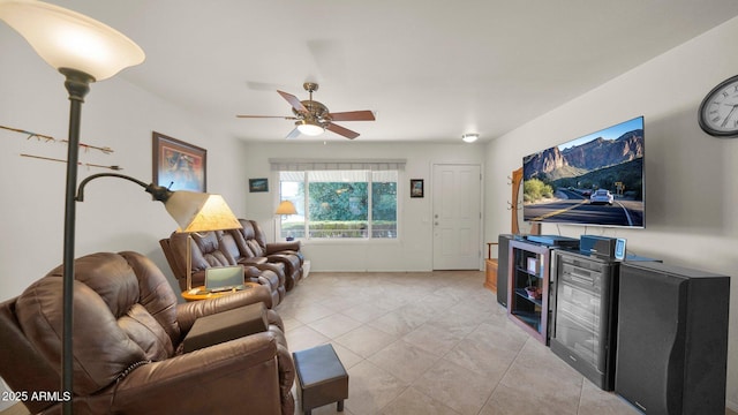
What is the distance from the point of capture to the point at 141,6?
1.48 metres

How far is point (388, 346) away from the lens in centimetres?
234

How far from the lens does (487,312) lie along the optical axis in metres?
3.02

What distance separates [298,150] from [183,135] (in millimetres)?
1869

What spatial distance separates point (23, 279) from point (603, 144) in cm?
426

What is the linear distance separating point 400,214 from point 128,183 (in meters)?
3.80

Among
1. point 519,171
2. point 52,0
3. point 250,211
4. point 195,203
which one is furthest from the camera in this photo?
point 250,211

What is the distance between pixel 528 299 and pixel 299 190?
3.93 m

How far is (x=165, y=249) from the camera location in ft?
8.51

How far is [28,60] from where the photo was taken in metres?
1.67

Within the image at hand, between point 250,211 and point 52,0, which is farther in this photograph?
point 250,211

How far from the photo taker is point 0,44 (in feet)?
5.03

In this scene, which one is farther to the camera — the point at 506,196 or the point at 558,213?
the point at 506,196

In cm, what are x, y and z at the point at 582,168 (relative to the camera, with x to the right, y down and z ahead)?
(189, -34, 226)

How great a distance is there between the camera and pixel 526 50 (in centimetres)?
190

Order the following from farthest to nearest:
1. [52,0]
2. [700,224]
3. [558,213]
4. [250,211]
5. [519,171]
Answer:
[250,211] > [519,171] > [558,213] > [700,224] > [52,0]

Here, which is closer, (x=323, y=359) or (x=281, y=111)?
(x=323, y=359)

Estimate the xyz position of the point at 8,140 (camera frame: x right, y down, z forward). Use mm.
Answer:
(-2223, -416, 1574)

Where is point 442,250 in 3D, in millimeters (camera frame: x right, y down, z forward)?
(1404, 829, 4895)

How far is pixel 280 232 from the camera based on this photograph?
4.88 meters

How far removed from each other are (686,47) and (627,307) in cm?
187

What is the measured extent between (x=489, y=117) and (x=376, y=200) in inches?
93.7

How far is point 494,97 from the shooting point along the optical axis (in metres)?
2.73
